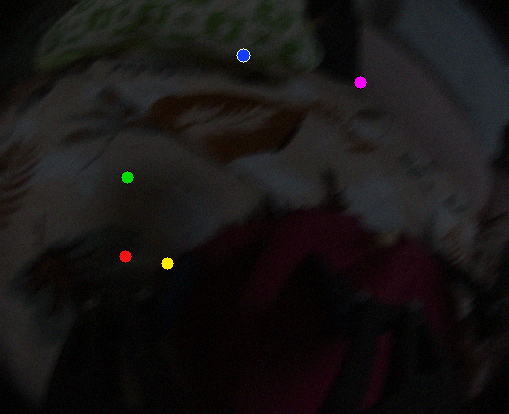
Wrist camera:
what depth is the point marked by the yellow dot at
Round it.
~11 cm
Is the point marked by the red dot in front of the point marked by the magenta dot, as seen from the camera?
Yes
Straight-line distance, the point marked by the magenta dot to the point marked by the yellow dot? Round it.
~39 cm
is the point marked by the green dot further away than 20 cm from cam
No
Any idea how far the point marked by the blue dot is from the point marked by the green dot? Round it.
~19 cm
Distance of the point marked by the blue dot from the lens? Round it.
~18 cm
